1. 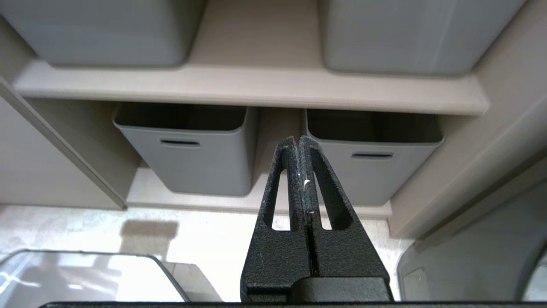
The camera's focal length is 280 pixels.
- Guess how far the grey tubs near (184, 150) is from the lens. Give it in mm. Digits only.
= 547
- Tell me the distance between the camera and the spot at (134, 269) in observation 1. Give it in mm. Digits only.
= 446
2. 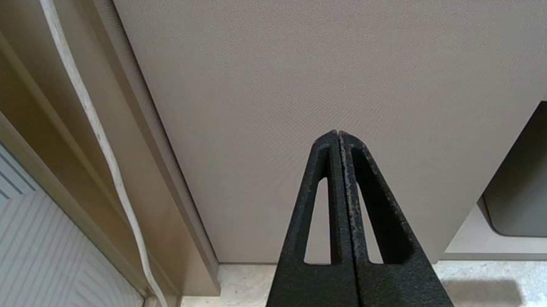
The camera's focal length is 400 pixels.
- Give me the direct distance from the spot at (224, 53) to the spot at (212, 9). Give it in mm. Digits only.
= 44
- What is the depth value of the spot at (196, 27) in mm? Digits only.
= 340
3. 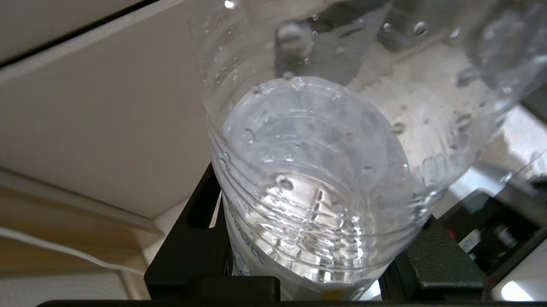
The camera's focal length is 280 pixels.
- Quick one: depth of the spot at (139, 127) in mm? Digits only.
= 398
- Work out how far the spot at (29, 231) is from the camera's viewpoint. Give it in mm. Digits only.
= 364
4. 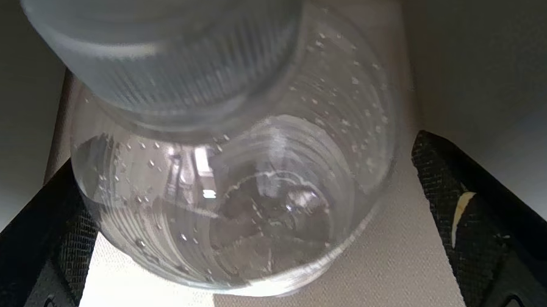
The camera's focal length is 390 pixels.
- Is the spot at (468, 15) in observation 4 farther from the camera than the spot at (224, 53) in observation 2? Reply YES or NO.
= NO
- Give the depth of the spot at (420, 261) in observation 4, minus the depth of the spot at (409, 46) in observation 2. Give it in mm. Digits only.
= -144
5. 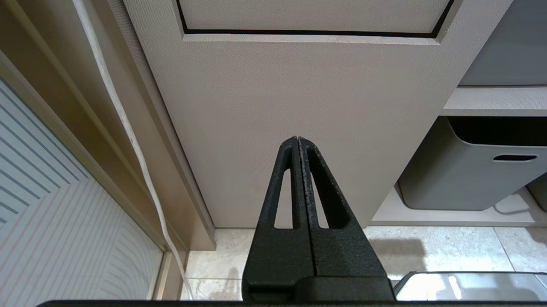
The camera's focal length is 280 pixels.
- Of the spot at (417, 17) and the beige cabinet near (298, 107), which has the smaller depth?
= spot at (417, 17)
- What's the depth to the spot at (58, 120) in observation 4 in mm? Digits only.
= 234
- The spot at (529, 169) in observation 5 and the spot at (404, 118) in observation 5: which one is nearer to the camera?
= spot at (404, 118) in observation 5
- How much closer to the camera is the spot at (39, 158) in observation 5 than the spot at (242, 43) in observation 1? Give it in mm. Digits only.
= 188
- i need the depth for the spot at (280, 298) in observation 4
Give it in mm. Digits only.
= 194
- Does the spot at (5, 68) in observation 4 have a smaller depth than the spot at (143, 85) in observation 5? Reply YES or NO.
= YES
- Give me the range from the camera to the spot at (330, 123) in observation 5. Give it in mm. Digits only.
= 409
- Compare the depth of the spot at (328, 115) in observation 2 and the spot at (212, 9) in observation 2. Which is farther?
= spot at (328, 115) in observation 2
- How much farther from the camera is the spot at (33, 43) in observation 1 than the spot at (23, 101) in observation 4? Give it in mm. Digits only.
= 191
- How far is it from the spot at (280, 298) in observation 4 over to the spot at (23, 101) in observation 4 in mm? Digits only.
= 169
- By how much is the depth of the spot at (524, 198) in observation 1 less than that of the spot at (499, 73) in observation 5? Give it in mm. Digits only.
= 68
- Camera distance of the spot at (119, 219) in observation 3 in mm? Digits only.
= 535
